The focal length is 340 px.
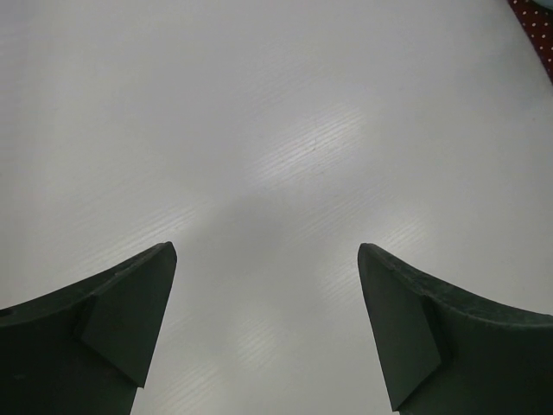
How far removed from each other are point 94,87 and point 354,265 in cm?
30.1

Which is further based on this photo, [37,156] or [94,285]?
[37,156]

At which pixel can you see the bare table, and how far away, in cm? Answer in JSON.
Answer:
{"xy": [284, 138], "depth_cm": 33.4}

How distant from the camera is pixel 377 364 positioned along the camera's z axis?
341 mm

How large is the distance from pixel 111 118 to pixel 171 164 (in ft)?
0.22

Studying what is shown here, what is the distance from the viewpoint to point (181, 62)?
1.055 ft

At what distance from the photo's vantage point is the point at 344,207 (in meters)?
0.34

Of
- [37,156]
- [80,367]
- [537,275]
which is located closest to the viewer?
[80,367]

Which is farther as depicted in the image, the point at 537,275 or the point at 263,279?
the point at 537,275

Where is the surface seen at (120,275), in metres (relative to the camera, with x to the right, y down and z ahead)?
(-0.048, 0.021, 0.102)

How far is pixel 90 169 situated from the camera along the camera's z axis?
30.1cm

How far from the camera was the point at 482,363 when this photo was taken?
59 millimetres

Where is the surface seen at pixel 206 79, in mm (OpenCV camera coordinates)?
(-68, -123, 324)

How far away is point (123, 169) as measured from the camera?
306 mm

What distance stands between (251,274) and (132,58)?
233 millimetres

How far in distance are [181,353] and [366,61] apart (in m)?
0.35

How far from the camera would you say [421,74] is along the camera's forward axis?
1.212 feet

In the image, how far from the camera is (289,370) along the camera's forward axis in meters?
0.32
